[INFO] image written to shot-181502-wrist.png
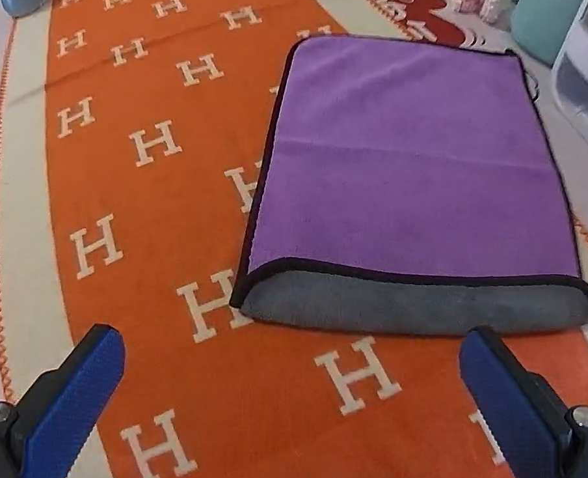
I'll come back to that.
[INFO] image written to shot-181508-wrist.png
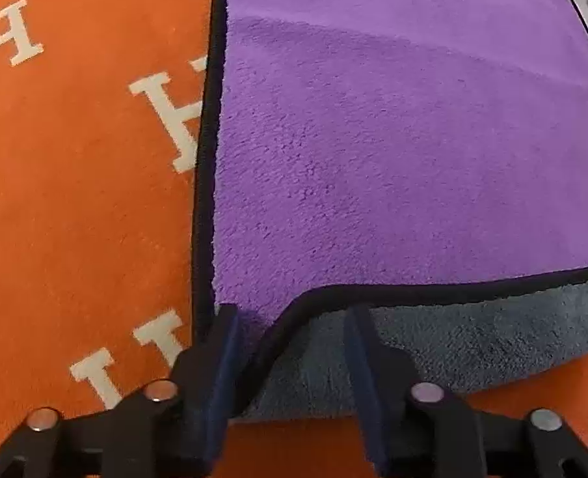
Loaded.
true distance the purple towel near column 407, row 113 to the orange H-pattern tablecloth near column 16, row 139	17 cm.
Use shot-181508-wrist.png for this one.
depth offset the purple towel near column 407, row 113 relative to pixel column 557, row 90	-3 cm.
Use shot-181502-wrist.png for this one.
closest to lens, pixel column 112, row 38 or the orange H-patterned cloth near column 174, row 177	The orange H-patterned cloth near column 174, row 177.
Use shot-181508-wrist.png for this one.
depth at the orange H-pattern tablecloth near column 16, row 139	13 cm.
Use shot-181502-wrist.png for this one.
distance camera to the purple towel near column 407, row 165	34 cm.
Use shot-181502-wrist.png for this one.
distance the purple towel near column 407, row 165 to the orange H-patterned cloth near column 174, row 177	21 cm.
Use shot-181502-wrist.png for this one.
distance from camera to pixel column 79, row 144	36 cm.
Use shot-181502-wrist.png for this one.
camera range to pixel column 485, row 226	31 cm.
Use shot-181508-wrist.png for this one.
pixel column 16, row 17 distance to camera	14 cm.
